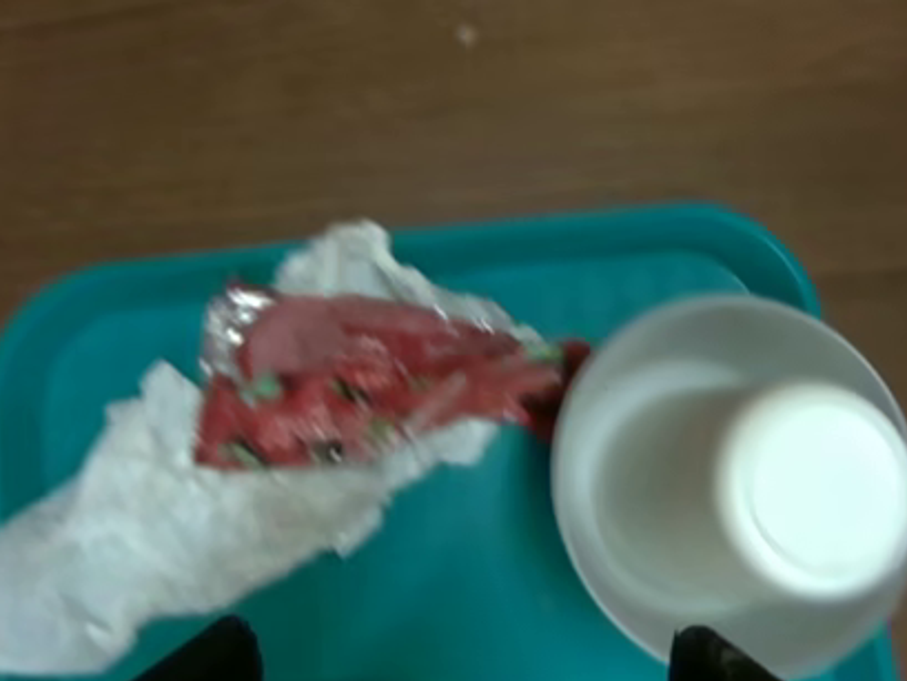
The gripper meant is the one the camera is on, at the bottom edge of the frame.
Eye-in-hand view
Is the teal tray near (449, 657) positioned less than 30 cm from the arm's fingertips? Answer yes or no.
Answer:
yes
